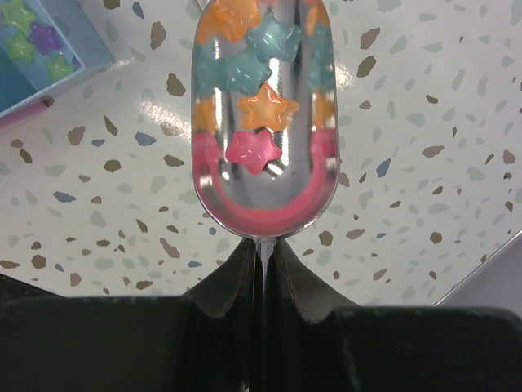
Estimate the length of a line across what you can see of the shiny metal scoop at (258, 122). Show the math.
True size: about 5.9 cm
Edges: (192, 122), (337, 122)
Size in the image = 337 - 192 = 145 px
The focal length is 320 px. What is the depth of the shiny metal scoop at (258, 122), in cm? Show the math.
Distance = focal length * true size / size in the image = 320 * 5.9 / 145 = 13.0 cm
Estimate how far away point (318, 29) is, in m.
0.132
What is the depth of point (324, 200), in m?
0.126
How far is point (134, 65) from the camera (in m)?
0.265
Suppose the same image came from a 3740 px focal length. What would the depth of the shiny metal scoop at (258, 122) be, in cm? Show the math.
Distance = focal length * true size / size in the image = 3740 * 5.9 / 145 = 152.2 cm
